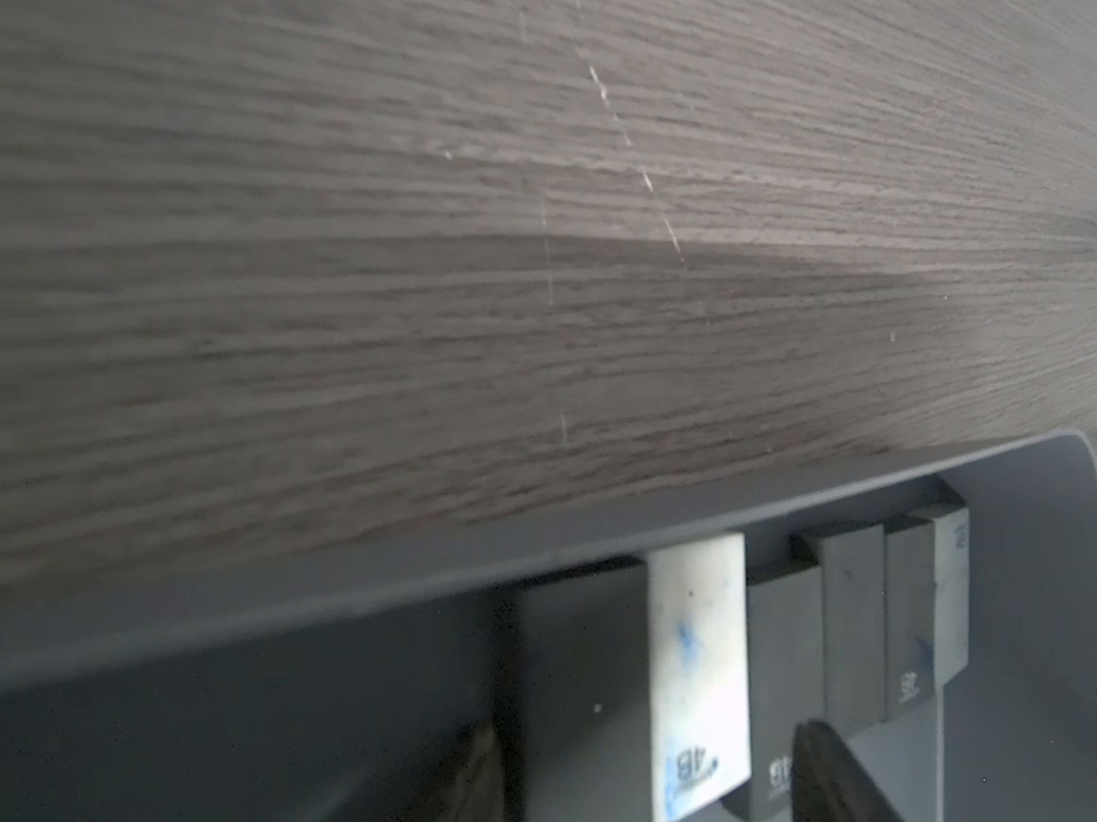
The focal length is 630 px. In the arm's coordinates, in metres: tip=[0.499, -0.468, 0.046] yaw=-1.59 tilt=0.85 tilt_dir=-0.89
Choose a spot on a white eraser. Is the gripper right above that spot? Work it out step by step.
White eraser: at (697, 575)
Spot straight below the gripper: (611, 749)
Error right in the image ≈ 0.018 m
Error up in the image ≈ 0.023 m
Image right, in the arm's axes = (cos(yaw), sin(yaw)) = (cos(-1.59), sin(-1.59)) = (-0.019, -1.000)
Image up, in the arm's axes = (-sin(yaw), cos(yaw)) = (1.000, -0.019)
Move = error right · image right + error up · image up = 0.018 · (-0.019, -1.000) + 0.023 · (1.000, -0.019) = (0.023, -0.018) m
Goal = tip + move = (0.499, -0.468) + (0.023, -0.018) = (0.522, -0.486) m
Length of the move = √(0.023² + (-0.018)²) = 0.029 m
Lined up (within 0.02 m)? 0.029 ≥ 0.02, so no
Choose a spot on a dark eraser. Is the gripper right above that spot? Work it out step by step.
Dark eraser: at (784, 590)
Spot straight below the gripper: (611, 749)
Error right in the image ≈ 0.043 m
Error up in the image ≈ 0.017 m
Image right, in the arm's axes = (cos(yaw), sin(yaw)) = (cos(-1.59), sin(-1.59)) = (-0.019, -1.000)
Image up, in the arm's axes = (-sin(yaw), cos(yaw)) = (1.000, -0.019)
Move = error right · image right + error up · image up = 0.043 · (-0.019, -1.000) + 0.017 · (1.000, -0.019) = (0.016, -0.043) m
Goal = tip + move = (0.499, -0.468) + (0.016, -0.043) = (0.515, -0.511) m
Length of the move = √(0.016² + (-0.043)²) = 0.046 m
Lined up (within 0.02 m)? 0.046 ≥ 0.02, so no
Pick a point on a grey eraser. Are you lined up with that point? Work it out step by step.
Grey eraser: at (847, 551)
Spot straight below the gripper: (611, 749)
Error right in the image ≈ 0.066 m
Error up in the image ≈ 0.021 m
Image right, in the arm's axes = (cos(yaw), sin(yaw)) = (cos(-1.59), sin(-1.59)) = (-0.019, -1.000)
Image up, in the arm's axes = (-sin(yaw), cos(yaw)) = (1.000, -0.019)
Move = error right · image right + error up · image up = 0.066 · (-0.019, -1.000) + 0.021 · (1.000, -0.019) = (0.020, -0.066) m
Goal = tip + move = (0.499, -0.468) + (0.020, -0.066) = (0.519, -0.534) m
Length of the move = √(0.020² + (-0.066)²) = 0.069 m
Lined up (within 0.02 m)? 0.069 ≥ 0.02, so no
